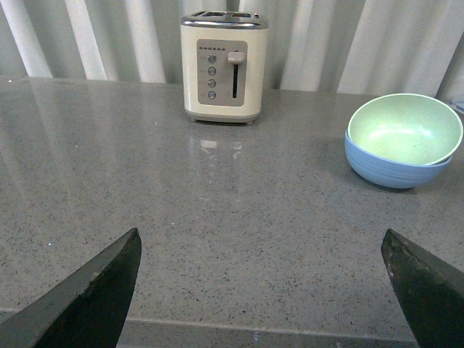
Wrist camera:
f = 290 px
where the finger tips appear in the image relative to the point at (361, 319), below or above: above
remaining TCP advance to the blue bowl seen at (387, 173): 0.232 m
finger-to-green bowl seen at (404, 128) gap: 0.420 m
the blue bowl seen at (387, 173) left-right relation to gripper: right
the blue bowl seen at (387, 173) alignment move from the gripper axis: 0.183 m right, 0.103 m down
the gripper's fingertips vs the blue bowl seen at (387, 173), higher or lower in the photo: lower
